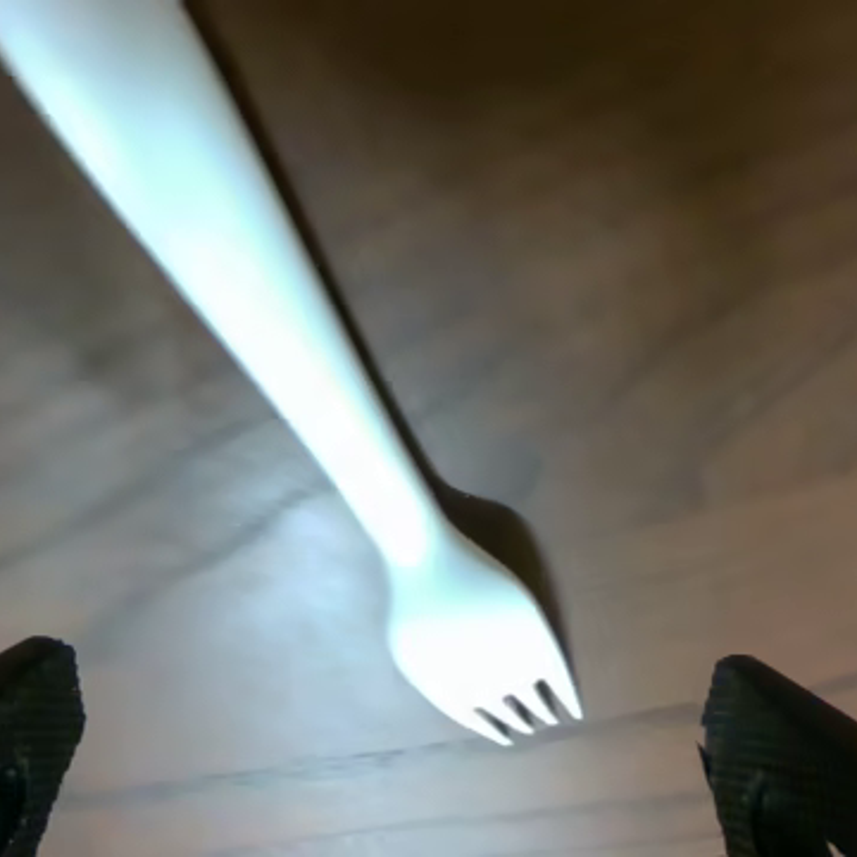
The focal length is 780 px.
The distance between the lens and the white utensil handle at (110, 63) is four inches.
In the wrist camera image, the vertical offset of the white utensil handle at (110, 63) from the gripper's pointing line is three inches up.
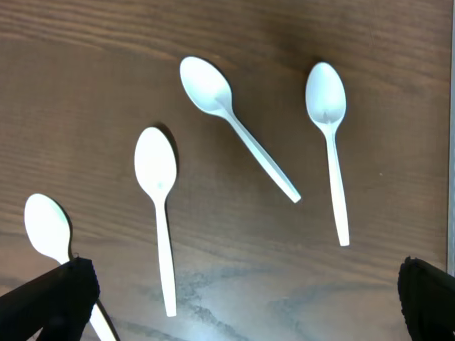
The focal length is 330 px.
The distance between the lens and the spoon at (206, 86) is twelve inches.
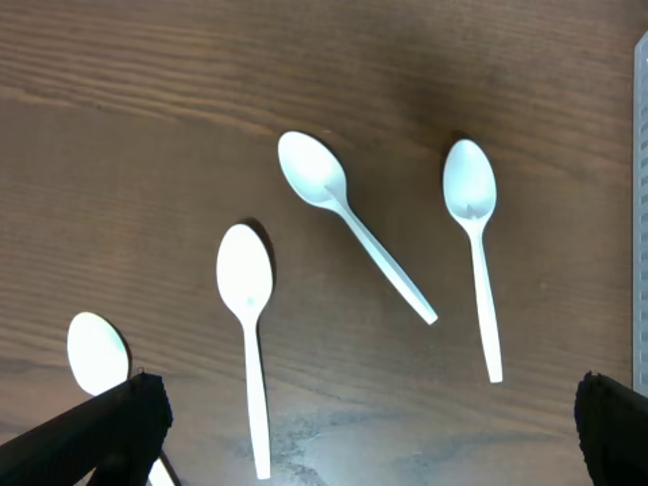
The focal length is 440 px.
The distance between the lens and the white utensil handle at (385, 262) is twelve inches.
